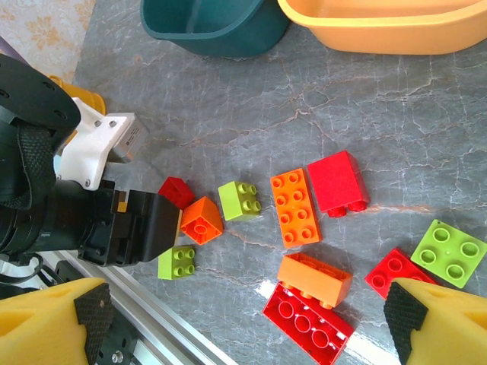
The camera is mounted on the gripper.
Q1. If the image were flipped so that left becomes right, which side of the lime green brick @ x=240, y=205 would the green lego @ x=447, y=251 be on, left or right?
Options: right | left
A1. left

Q2. Rotate the picture 90 degrees clockwise. Does the green lego @ x=447, y=251 end up above or below the red lego @ x=318, y=331?
Options: below | above
A2. below

Q3. Wedging a spacer between the lime green brick @ x=240, y=205 and the red lego @ x=318, y=331, should it be placed just right or left of the lime green brick @ x=240, y=205 in the image?
Options: left | right
A3. right

